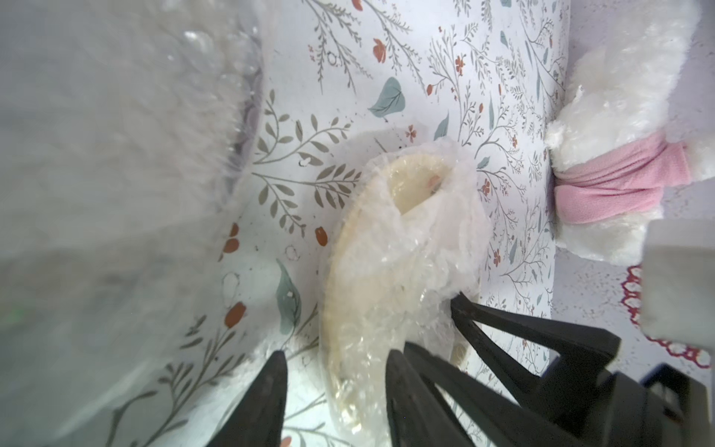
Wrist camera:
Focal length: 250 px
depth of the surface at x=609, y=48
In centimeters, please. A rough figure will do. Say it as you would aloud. Thirty-two centimetres.
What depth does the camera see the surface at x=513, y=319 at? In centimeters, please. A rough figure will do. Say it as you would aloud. Sixteen centimetres.
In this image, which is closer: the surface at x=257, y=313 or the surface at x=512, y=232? The surface at x=257, y=313.
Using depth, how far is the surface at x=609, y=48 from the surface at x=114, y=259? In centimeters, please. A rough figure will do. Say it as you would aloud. Fifty-three centimetres.
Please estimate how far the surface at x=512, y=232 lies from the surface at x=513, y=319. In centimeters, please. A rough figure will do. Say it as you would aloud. Fifteen centimetres.
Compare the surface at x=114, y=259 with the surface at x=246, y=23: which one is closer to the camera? The surface at x=114, y=259.
